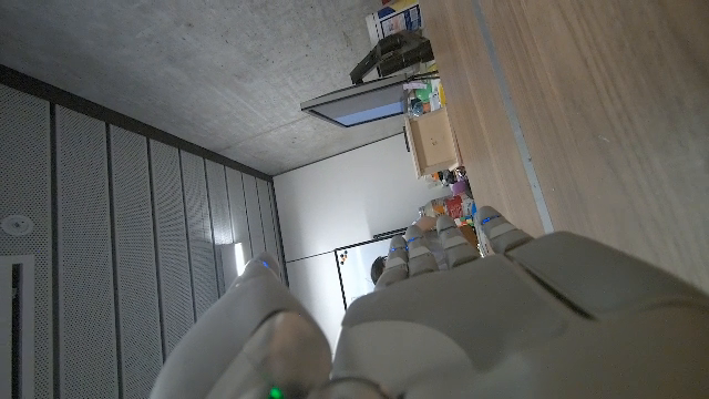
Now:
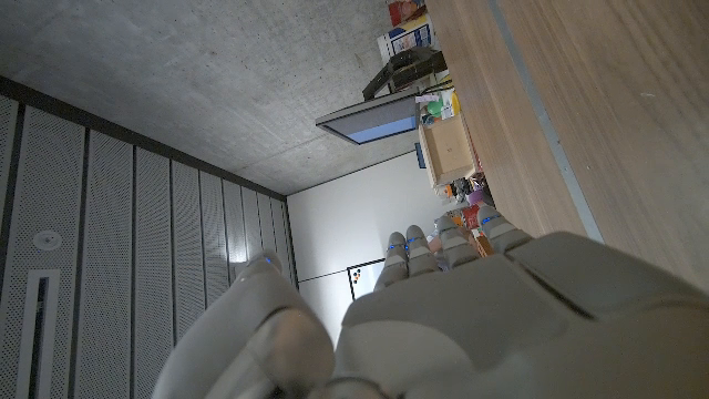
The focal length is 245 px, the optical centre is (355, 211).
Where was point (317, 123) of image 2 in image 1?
[303, 107]
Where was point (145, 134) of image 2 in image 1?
[118, 110]
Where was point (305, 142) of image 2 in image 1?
[291, 122]
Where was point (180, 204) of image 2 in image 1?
[160, 185]
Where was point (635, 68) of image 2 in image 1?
[595, 111]
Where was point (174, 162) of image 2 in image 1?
[152, 141]
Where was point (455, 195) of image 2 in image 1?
[441, 180]
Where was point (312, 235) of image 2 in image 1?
[300, 216]
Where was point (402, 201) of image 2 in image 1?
[390, 183]
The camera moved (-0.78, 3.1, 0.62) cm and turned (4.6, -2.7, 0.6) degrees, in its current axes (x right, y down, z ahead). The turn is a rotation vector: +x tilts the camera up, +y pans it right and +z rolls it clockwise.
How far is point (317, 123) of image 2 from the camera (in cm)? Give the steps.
In image 1: (303, 107)
Lens distortion: small, but non-square pixels can throw off triangulation
Depth ≈ 87.6 cm
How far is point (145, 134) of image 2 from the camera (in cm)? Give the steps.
In image 1: (118, 110)
Lens distortion: small, but non-square pixels can throw off triangulation
Depth ≈ 142.5 cm
